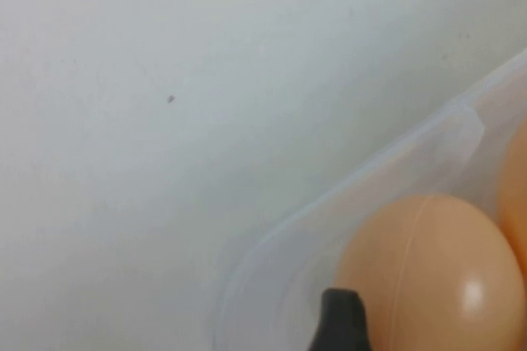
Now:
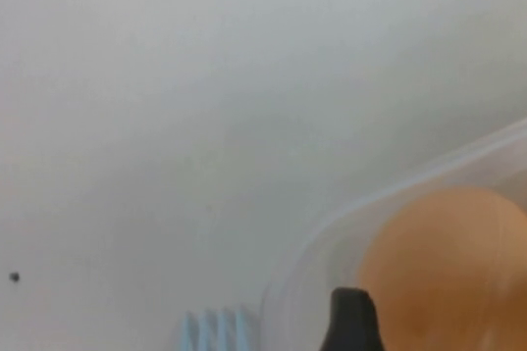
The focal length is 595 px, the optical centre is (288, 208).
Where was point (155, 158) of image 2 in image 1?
[72, 322]
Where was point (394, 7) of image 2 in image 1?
[244, 105]
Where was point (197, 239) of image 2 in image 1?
out of view
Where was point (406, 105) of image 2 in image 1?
[285, 191]
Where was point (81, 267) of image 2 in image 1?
out of view
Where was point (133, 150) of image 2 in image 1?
[51, 321]
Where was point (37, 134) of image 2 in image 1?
out of view
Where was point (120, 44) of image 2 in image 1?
[12, 226]
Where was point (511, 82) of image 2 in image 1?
[373, 137]
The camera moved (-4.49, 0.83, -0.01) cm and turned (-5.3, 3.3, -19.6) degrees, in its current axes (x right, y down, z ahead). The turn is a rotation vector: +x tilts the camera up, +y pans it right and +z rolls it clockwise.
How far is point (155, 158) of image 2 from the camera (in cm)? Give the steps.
In image 1: (72, 322)
Lens distortion: small
Without the rotation = (72, 322) rotated by (5.3, -3.3, 19.6) degrees = (18, 183)
Parallax in x = 18 - 155 = -137 px
Pixels from centre = 18 - 288 = -270 px
Depth = (focal length × move right - pixels from centre × move ahead) / parallax = (595 × (-4.49) - (-270) × (-0.01)) / (-137) = (-2671.55 - 2.7) / (-137) = -2674.25 / (-137) = 19.5 cm
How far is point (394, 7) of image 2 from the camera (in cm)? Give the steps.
In image 1: (244, 105)
Lens distortion: small
Without the rotation = (244, 105) rotated by (5.3, -3.3, 19.6) degrees = (256, 33)
Parallax in x = 256 - 394 = -138 px
Pixels from centre = 256 - 288 = -32 px
Depth = (focal length × move right - pixels from centre × move ahead) / parallax = (595 × (-4.49) - (-32) × (-0.01)) / (-138) = (-2671.55 - 0.32) / (-138) = -2671.87 / (-138) = 19.4 cm
